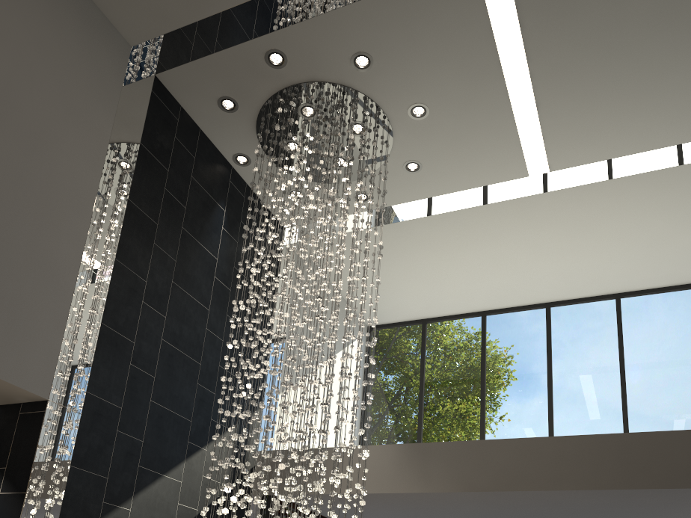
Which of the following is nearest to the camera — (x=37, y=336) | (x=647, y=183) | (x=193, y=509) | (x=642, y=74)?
(x=37, y=336)

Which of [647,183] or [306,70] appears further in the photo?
[647,183]

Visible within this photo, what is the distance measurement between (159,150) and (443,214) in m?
3.11

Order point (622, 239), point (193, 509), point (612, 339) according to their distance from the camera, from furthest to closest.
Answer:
point (612, 339), point (622, 239), point (193, 509)

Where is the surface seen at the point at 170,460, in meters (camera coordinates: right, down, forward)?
(-1.48, 1.67, 5.23)

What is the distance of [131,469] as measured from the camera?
4.80 metres

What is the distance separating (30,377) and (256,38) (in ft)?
10.6

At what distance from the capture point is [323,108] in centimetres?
633

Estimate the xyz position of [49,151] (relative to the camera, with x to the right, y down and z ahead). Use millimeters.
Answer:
(-2074, -726, 4829)

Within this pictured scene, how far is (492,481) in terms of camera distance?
5.61 meters

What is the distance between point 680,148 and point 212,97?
4.29 metres

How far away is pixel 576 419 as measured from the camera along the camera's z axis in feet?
25.8

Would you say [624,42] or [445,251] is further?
[445,251]

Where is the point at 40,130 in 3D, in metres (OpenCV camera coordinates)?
(-2.11, -0.86, 4.80)

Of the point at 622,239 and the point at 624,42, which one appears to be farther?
the point at 622,239

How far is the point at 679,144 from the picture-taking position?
637 cm

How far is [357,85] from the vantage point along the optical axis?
6.10 m

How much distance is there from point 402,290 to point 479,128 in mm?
3003

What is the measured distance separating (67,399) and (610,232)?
5926mm

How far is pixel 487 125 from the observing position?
636 centimetres

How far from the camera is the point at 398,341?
9550 mm

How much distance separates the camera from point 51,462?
13.6ft

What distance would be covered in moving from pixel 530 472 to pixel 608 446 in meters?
0.69
